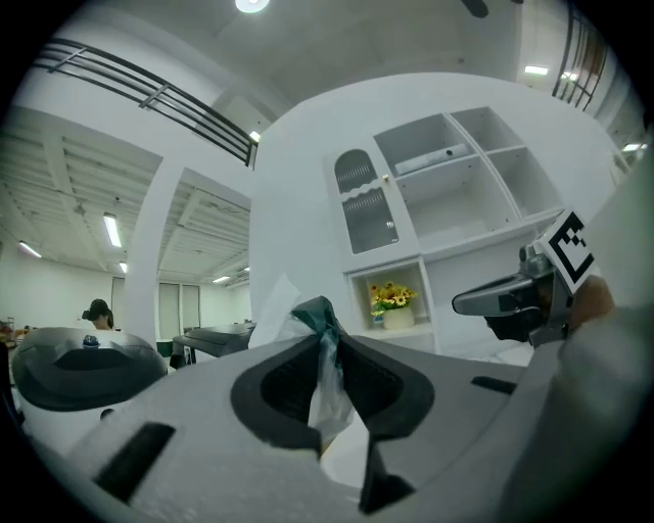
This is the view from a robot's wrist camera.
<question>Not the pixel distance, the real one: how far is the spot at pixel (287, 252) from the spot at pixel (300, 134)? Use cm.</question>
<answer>128.4</answer>
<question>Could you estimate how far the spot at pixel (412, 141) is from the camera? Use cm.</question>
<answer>65.0</answer>
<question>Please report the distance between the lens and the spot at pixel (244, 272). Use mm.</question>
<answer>4312</answer>
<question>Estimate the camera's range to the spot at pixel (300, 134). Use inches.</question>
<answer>52.6</answer>
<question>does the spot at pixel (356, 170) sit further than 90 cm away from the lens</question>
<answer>No</answer>
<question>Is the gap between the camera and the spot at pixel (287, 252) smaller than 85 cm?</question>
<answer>No</answer>
